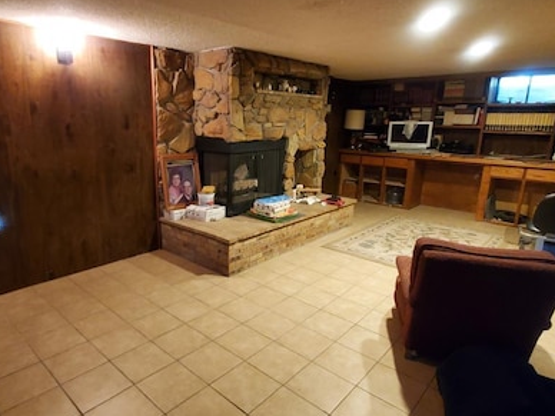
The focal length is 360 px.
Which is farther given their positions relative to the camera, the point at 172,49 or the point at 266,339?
the point at 172,49

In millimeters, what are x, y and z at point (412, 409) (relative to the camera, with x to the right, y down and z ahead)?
(659, 1008, 1910)

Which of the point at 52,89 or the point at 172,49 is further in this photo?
the point at 172,49

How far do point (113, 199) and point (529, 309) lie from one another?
126 inches

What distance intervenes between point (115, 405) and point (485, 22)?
3312 mm

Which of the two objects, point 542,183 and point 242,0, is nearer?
point 242,0

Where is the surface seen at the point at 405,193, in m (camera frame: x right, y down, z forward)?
(1.96, -0.24, 5.89)

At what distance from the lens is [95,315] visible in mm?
2494

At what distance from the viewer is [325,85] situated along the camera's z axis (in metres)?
4.81

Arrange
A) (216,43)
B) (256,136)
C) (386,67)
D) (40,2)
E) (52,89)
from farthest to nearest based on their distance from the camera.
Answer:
1. (386,67)
2. (256,136)
3. (216,43)
4. (52,89)
5. (40,2)

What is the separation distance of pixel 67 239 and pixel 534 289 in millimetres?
3322

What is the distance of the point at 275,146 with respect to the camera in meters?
4.25

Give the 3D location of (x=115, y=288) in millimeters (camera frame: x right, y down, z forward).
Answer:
(-1397, 679, 2901)

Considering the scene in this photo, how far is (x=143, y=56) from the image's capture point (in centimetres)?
322

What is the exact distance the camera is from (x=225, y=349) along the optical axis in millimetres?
2235

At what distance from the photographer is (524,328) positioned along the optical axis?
205cm

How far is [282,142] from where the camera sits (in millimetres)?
4364

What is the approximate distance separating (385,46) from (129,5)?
7.73 feet

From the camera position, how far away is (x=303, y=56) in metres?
3.91

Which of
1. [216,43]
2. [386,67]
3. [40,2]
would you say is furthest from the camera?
[386,67]

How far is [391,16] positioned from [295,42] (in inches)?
38.9

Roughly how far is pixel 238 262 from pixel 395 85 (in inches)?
175

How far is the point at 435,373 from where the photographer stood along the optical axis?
2183 mm
